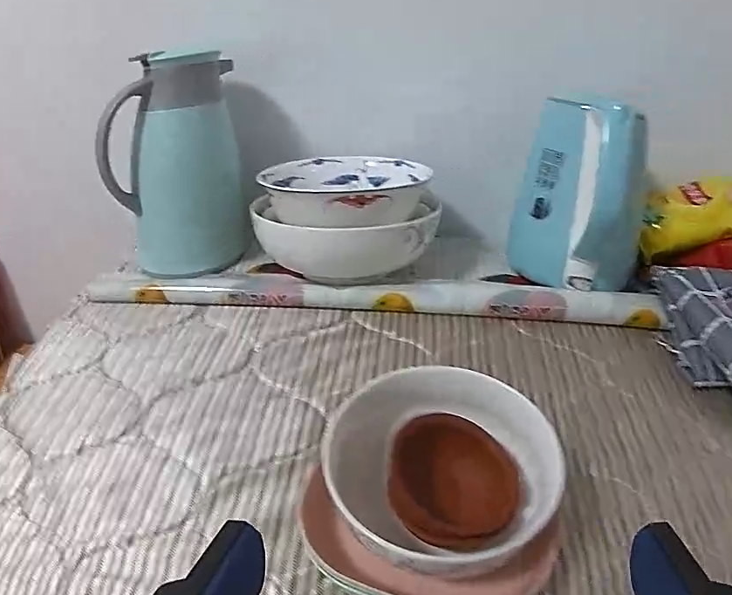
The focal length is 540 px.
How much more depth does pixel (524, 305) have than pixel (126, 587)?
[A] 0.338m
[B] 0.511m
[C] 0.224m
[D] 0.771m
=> C
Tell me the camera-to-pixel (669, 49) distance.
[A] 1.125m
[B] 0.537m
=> B
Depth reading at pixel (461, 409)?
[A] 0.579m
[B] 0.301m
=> B
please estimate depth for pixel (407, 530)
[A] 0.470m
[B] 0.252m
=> B
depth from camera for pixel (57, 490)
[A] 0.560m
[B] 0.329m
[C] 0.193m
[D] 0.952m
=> B
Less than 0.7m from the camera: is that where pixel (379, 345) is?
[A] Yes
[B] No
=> A
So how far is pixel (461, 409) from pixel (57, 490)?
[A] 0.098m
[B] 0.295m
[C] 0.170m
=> B
